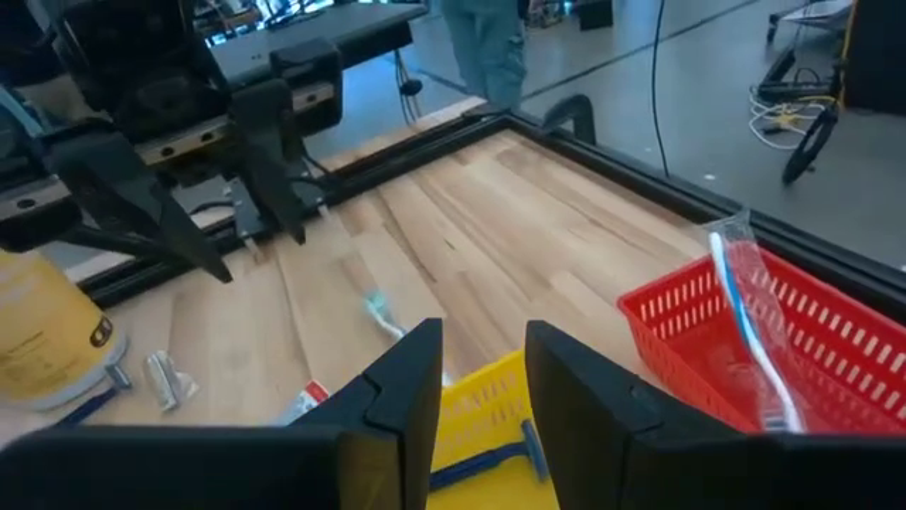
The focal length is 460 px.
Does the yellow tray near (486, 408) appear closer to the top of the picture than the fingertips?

No

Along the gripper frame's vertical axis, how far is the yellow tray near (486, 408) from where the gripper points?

Down: 5.8 in

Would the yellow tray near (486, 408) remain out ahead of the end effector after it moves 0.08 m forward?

Yes

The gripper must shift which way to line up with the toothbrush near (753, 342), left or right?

Right

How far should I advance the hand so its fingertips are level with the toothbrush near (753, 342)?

6.0 in

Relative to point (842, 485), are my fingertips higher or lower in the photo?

Higher

